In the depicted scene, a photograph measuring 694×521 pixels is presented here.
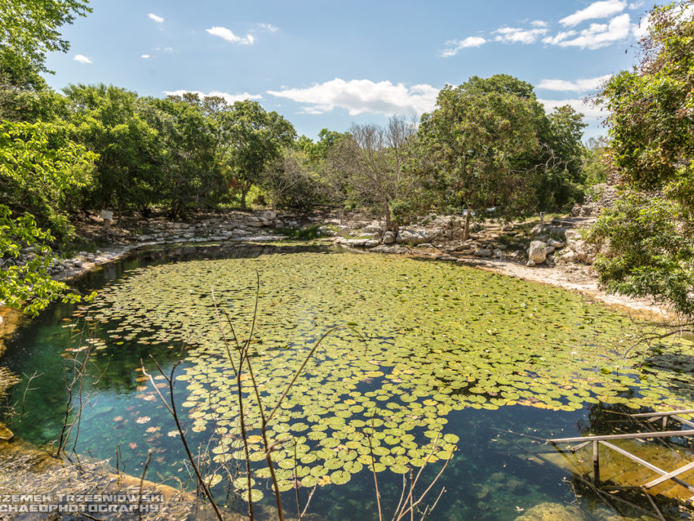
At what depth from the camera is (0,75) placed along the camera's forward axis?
14412 millimetres

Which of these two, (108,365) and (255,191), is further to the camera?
(255,191)

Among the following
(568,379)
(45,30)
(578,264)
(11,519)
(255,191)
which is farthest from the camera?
(255,191)

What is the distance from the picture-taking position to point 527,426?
15.0 feet

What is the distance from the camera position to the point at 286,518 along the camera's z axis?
3.19 meters

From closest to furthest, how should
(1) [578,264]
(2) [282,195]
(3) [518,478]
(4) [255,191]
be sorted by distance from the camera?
(3) [518,478] < (1) [578,264] < (2) [282,195] < (4) [255,191]

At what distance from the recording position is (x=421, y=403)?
4.87 m

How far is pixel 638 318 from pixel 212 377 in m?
9.21

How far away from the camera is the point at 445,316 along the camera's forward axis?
8.55 metres

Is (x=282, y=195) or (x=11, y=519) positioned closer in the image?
(x=11, y=519)

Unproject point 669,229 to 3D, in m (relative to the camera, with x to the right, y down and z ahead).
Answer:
(4.94, -0.48, 5.58)

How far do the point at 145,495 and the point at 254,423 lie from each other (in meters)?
1.26

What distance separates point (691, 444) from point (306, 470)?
14.7ft

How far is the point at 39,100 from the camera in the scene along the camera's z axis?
1549 cm

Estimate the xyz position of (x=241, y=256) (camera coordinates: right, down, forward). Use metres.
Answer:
(-5.10, -0.20, 17.86)

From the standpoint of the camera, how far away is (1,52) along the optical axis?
9.42 metres

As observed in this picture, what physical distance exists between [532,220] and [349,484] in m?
23.4

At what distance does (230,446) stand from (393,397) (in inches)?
86.5

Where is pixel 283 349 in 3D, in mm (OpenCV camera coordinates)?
(-1149, 1616, 6684)

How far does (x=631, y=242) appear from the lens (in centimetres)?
604

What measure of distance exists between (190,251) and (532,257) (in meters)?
16.7

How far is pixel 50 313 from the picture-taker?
9157mm

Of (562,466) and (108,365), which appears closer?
(562,466)
